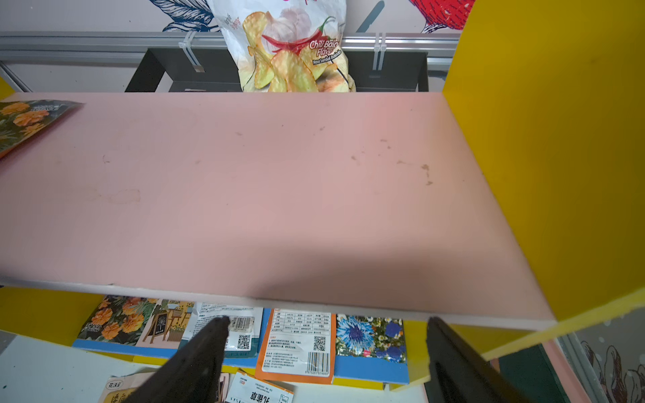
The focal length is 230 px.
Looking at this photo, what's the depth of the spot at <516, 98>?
0.126 m
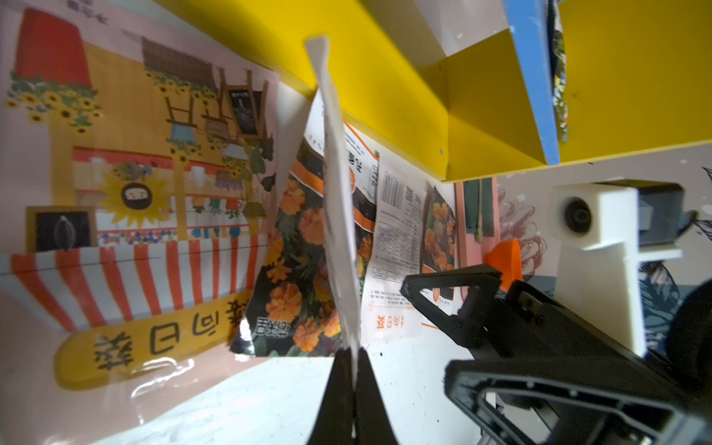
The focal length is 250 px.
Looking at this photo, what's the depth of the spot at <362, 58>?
0.237 m
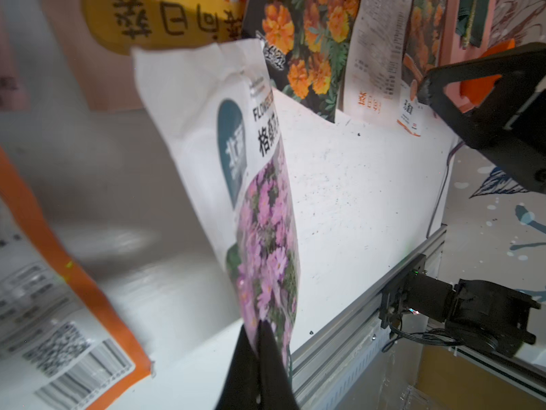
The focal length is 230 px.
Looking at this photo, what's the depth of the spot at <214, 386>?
0.157 m
